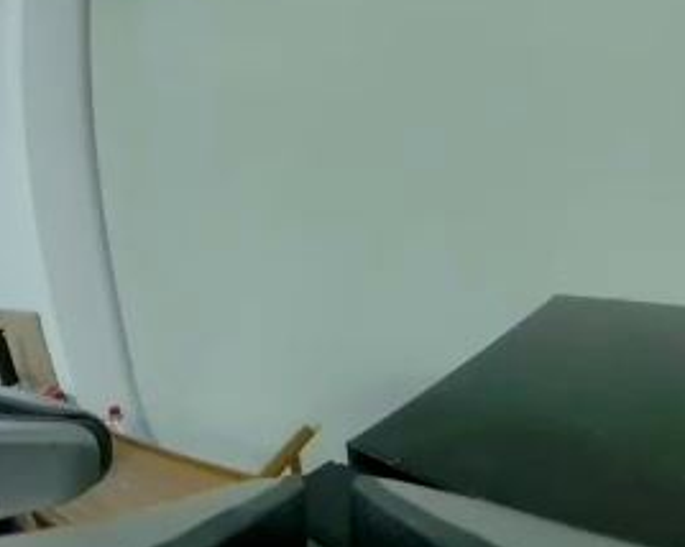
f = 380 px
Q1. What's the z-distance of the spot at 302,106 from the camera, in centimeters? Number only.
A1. 72.0

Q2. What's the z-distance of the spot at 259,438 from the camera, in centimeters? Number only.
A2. 93.5

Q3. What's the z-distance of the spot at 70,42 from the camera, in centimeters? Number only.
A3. 86.5

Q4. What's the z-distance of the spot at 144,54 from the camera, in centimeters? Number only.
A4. 83.5

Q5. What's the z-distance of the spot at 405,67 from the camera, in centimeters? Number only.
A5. 63.8

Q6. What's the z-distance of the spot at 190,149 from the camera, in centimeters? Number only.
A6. 83.5

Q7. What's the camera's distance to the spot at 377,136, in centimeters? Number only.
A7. 68.2

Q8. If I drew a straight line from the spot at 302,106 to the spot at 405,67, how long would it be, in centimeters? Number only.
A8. 20.8

